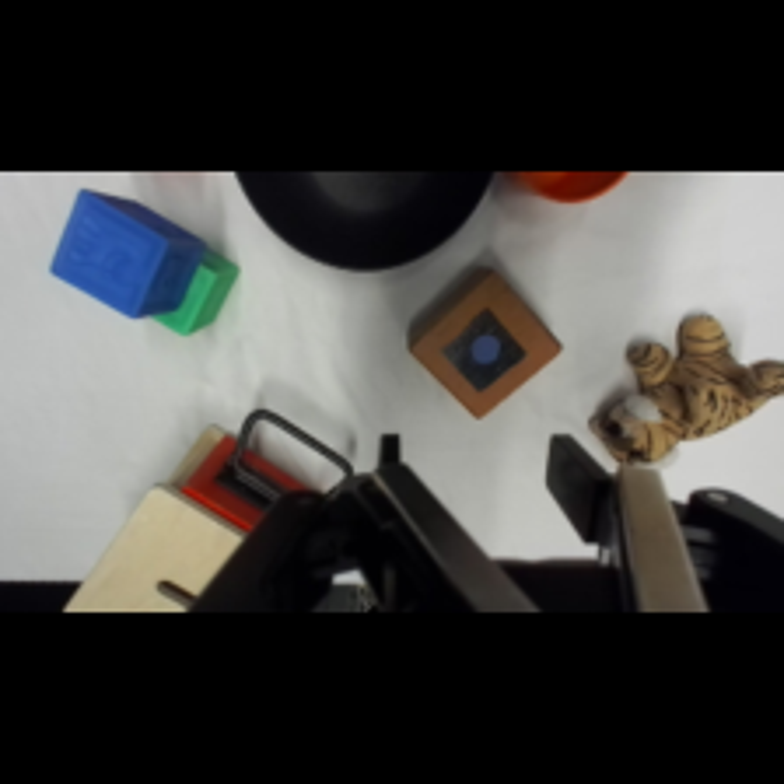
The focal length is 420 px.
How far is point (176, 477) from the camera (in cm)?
39.8
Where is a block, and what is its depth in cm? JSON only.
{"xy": [484, 344], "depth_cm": 33.2}
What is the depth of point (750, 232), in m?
0.338
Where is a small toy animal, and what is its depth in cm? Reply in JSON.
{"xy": [705, 393], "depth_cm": 30.7}
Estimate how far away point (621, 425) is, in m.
0.355
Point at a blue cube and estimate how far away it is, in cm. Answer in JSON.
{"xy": [120, 253], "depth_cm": 25.3}
